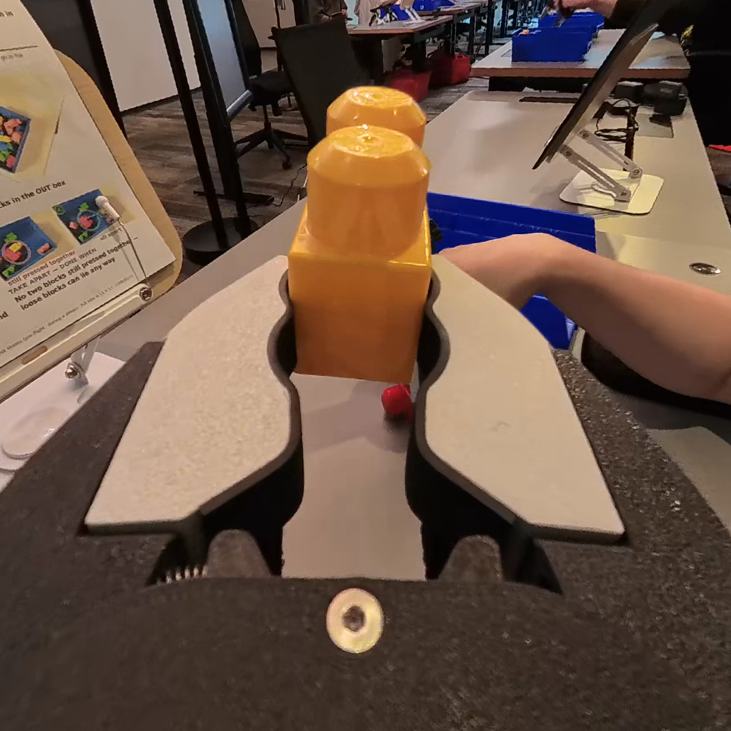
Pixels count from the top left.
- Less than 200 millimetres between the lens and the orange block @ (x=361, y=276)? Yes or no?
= Yes.
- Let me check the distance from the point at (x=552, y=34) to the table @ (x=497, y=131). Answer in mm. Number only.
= 694
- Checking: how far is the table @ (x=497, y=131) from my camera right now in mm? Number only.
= 1302
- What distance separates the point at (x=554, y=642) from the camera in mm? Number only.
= 54
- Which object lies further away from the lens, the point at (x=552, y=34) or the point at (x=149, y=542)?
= point at (x=552, y=34)
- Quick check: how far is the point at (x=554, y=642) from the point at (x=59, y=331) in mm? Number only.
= 418
